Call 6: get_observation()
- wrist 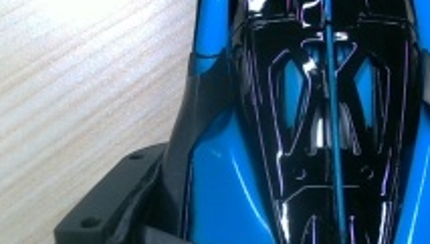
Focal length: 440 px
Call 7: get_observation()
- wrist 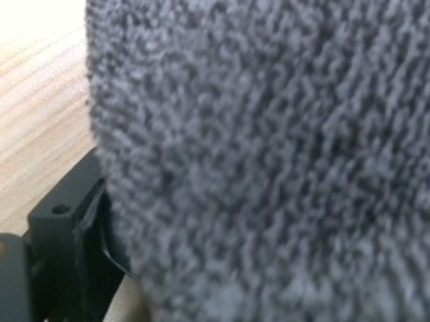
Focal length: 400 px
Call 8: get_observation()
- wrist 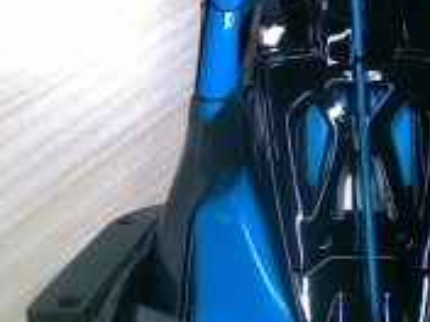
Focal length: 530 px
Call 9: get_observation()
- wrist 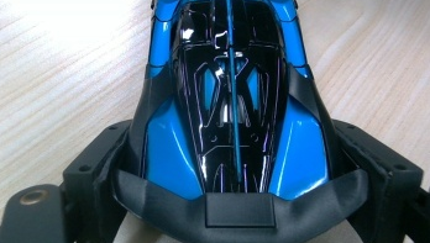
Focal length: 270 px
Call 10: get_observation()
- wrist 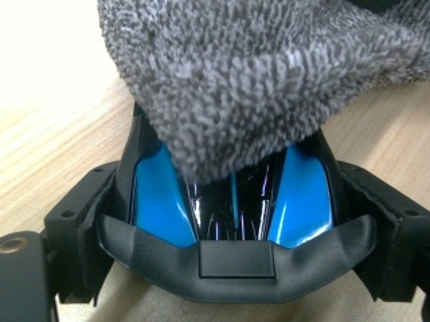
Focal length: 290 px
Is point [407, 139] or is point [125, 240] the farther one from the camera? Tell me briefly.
The more distant is point [407, 139].
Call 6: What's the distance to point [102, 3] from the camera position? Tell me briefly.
The camera is 6.1in from point [102, 3].
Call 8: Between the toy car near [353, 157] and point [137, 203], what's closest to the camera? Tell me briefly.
The toy car near [353, 157] is the nearer one.
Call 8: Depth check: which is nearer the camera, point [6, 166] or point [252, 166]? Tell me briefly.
Closer: point [252, 166]
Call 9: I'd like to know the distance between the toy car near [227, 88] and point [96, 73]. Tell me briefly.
The distance is about 3.2in.
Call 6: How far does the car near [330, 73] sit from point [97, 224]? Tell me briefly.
1.8in or so.
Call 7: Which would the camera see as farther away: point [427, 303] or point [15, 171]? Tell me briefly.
Point [15, 171], I'd say.
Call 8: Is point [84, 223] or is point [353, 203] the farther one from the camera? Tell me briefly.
Point [84, 223], by depth.
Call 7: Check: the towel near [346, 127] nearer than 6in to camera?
Yes.
